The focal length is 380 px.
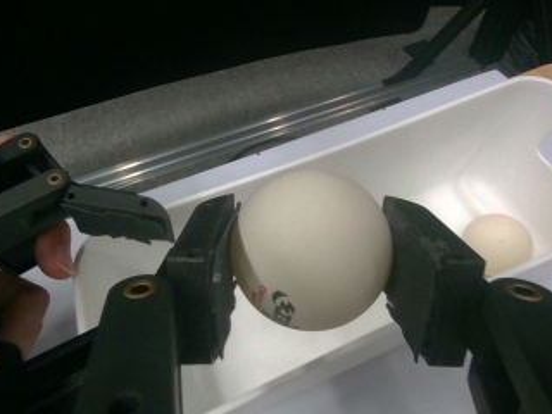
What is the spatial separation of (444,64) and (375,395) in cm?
141.3

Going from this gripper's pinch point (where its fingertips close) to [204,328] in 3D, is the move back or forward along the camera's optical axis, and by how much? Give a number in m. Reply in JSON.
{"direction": "back", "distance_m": 0.037}

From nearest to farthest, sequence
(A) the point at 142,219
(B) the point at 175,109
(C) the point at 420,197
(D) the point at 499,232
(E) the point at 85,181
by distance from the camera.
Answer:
(A) the point at 142,219
(D) the point at 499,232
(C) the point at 420,197
(E) the point at 85,181
(B) the point at 175,109

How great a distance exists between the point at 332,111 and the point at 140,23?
65.0 centimetres

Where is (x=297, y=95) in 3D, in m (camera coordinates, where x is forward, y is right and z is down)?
(1.329, 0.076, -0.394)

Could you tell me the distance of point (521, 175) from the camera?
0.26 meters

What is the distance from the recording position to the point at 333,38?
128.5 cm

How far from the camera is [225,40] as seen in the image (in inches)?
46.21

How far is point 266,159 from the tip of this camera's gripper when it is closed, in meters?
0.22

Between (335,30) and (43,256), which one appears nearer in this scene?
(43,256)

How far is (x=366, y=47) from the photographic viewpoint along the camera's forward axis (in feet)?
4.70

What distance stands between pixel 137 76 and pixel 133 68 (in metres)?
0.03

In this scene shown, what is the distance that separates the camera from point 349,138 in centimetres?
33.1

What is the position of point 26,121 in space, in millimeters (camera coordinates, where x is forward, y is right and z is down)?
(1165, -788, -270)

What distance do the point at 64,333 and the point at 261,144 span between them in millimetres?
1031

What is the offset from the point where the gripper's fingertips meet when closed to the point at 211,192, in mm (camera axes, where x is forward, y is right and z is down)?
(75, -39, -14)

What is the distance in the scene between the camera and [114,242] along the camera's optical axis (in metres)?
0.19

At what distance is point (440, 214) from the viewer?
11.12 inches

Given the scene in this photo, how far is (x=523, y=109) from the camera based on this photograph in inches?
9.22

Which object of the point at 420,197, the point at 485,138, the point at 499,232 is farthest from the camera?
the point at 420,197

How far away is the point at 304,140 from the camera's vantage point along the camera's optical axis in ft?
1.10

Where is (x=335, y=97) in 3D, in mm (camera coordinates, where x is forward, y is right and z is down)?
(1316, 208, -384)

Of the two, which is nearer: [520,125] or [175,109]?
[520,125]

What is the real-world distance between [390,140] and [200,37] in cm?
108.5

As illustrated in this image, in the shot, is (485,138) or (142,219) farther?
(485,138)

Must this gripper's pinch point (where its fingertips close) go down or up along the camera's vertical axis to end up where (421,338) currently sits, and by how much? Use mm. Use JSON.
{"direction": "down", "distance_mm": 20}

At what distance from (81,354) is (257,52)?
51.03 inches
